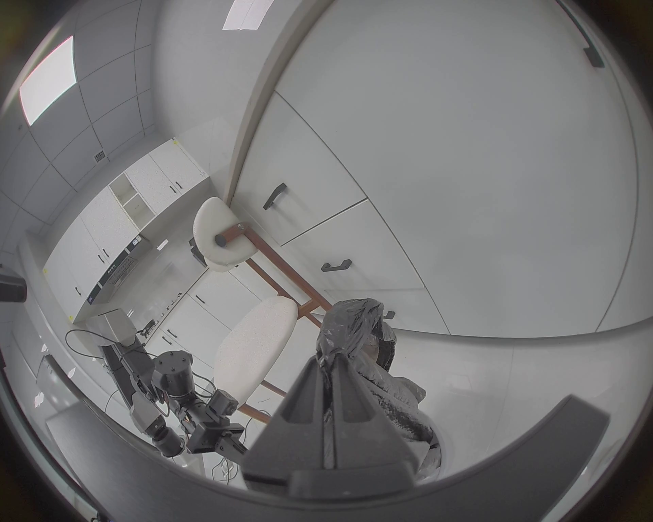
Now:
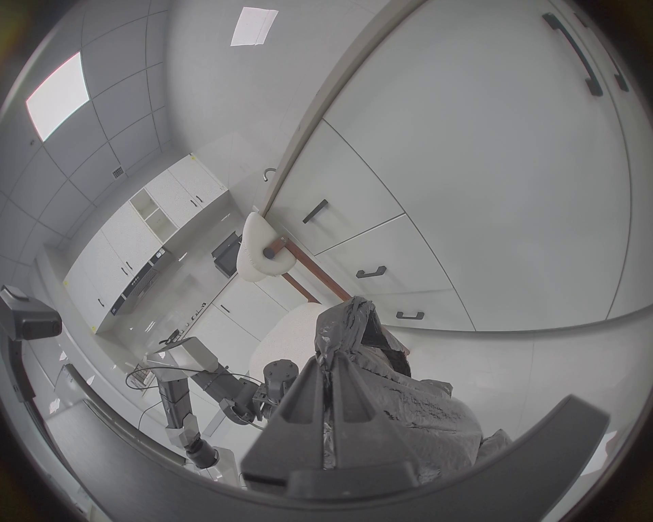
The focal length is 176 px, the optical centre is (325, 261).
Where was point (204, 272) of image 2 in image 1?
[182, 260]
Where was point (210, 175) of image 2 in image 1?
[191, 161]
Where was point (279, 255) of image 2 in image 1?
[233, 243]
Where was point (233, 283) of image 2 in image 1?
[208, 273]
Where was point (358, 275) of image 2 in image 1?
[323, 269]
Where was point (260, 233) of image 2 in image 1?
[214, 219]
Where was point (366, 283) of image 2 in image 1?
[333, 278]
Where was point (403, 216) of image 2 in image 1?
[365, 202]
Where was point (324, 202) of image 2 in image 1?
[283, 186]
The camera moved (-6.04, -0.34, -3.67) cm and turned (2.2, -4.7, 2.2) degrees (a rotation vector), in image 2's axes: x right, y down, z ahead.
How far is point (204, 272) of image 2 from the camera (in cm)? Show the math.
Match in image 1: (182, 260)
Lens distortion: too large to triangulate
Depth by eye ≈ 181.7 cm
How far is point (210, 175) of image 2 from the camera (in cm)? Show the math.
Match in image 1: (191, 161)
Lens distortion: too large to triangulate
Depth by eye ≈ 166.9 cm
